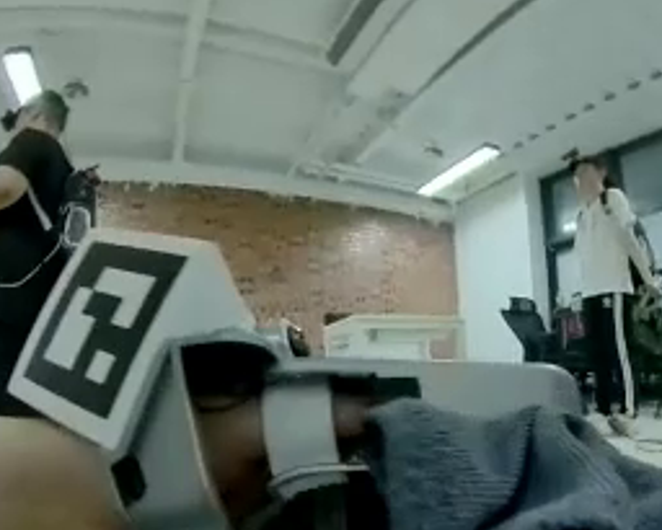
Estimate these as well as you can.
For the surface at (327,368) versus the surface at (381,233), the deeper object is the surface at (381,233).
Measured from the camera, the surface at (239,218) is 4.25 metres away.
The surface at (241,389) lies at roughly 0.12 metres from the camera.
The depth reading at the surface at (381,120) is 3.88 metres.
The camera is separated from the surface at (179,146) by 3.96 metres.
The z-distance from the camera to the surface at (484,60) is 3.06 metres.
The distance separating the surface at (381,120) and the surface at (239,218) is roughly 1.66 metres.
